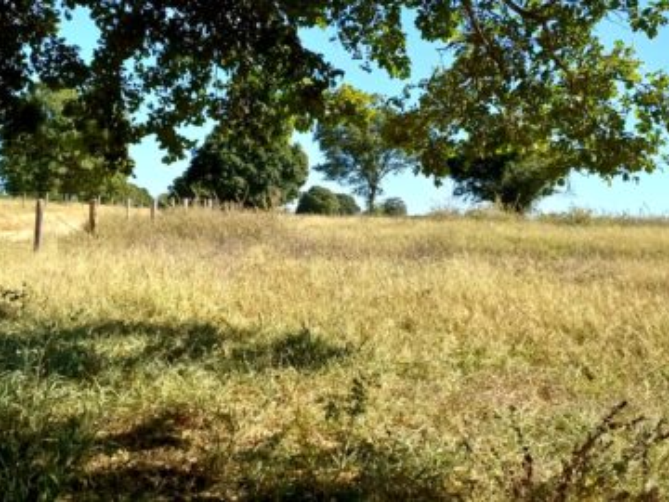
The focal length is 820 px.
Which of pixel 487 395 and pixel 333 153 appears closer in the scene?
pixel 487 395

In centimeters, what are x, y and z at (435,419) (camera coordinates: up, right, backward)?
(-98, 59, -479)

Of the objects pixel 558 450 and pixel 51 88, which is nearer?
pixel 558 450

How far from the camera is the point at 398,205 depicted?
229 feet

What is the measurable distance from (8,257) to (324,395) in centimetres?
938

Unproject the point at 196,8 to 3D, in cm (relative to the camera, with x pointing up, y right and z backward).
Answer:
(151, -86, -512)

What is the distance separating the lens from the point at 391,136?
808cm

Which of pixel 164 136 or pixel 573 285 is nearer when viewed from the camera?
pixel 164 136

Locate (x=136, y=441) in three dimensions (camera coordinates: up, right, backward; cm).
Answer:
(-95, -98, -409)

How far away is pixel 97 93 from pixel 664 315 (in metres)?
5.72

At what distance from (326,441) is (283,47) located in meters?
2.68

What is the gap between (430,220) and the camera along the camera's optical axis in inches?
1205

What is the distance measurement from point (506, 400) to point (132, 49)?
3.30m

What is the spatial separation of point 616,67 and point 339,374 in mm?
3985

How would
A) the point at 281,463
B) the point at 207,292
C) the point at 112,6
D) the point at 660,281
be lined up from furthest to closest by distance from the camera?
the point at 660,281 > the point at 207,292 > the point at 112,6 > the point at 281,463

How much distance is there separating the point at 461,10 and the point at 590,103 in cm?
145

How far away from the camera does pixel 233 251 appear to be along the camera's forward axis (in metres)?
14.9

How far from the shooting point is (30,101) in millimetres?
5568

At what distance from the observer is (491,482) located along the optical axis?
372 cm

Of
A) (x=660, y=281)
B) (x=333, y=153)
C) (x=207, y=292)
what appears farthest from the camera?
(x=333, y=153)

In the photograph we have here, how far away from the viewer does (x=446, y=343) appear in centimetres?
709

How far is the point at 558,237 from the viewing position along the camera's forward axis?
21.4m

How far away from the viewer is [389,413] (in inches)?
190
